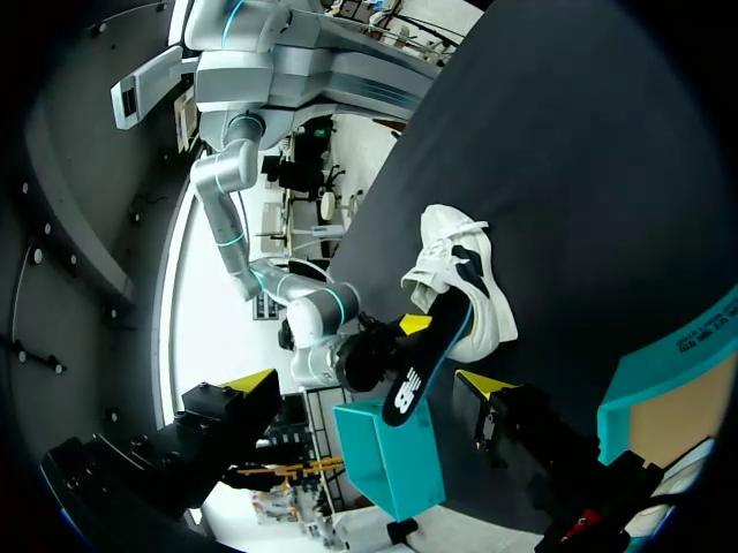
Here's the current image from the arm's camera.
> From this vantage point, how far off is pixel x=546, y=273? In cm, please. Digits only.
27.0
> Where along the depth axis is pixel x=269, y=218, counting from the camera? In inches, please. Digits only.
151.0
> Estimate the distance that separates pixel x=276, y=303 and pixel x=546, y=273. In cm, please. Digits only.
330.2
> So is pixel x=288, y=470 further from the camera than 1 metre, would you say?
yes
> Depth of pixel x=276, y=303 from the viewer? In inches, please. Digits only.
125.9
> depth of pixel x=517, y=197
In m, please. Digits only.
0.305
